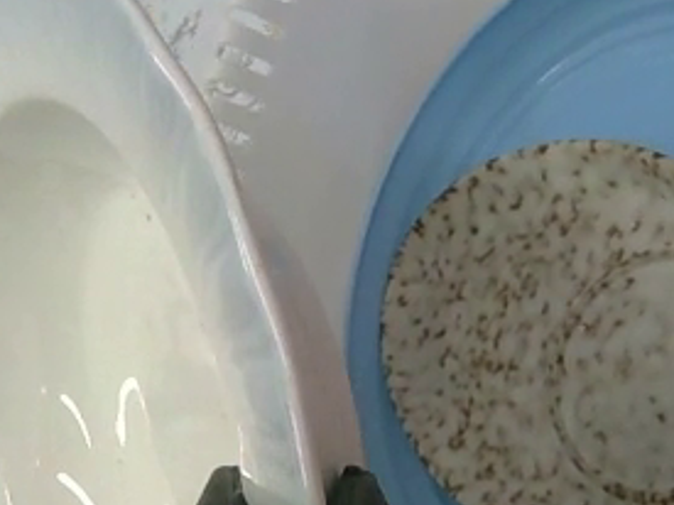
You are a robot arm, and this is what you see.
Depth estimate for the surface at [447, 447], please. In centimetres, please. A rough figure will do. 31
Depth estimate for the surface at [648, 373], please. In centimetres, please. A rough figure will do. 25
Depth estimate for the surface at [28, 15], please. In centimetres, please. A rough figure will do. 16
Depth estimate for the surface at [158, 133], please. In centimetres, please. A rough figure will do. 13
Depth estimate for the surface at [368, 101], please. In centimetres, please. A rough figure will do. 35
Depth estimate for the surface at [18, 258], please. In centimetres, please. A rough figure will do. 21
